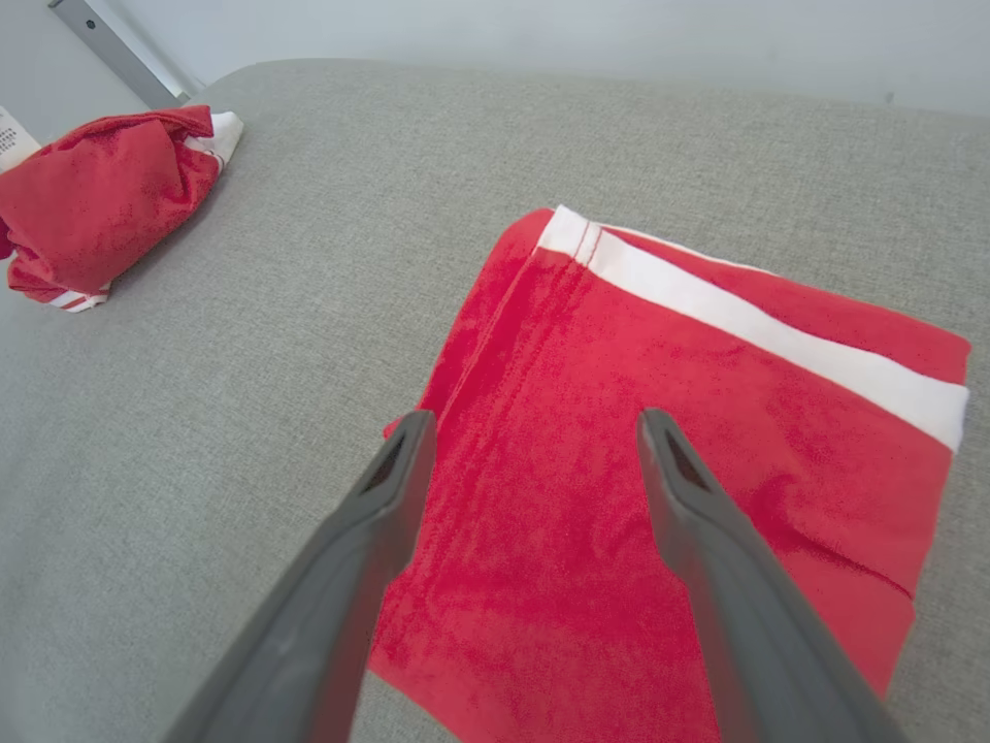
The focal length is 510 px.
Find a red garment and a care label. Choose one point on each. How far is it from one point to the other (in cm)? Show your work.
Red garment: pixel (96, 197), depth ≈ 27.5 cm
Care label: pixel (4, 140), depth ≈ 27.2 cm
Difference in the image plane ≈ 6.7 cm
Depth difference = 27.5 − 27.2 = 0.3 cm
Straight-line distance = √(difference in the image plane² + depth difference²) = √(6.7² + 0.3²) = 6.7 cm
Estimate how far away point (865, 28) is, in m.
0.332
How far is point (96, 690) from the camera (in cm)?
20.8
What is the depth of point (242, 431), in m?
0.231
